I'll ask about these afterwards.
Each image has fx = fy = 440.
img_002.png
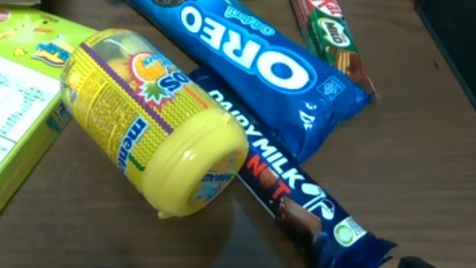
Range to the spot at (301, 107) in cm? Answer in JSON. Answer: {"estimate_cm": 23.5}
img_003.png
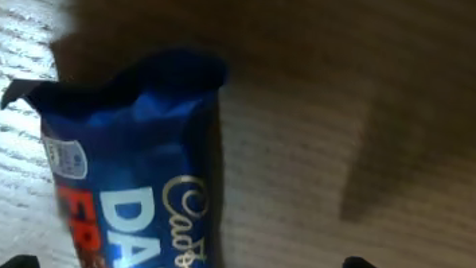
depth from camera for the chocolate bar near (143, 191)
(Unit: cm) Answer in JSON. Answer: {"estimate_cm": 7.4}
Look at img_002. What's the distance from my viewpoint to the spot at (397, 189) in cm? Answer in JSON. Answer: {"estimate_cm": 25.3}
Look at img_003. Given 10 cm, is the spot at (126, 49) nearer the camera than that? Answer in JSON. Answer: {"estimate": true}
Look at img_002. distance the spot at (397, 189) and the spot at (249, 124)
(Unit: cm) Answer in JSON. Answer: {"estimate_cm": 9.0}
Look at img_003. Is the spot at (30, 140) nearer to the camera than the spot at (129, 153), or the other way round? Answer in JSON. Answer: {"estimate": "spot at (129, 153)"}
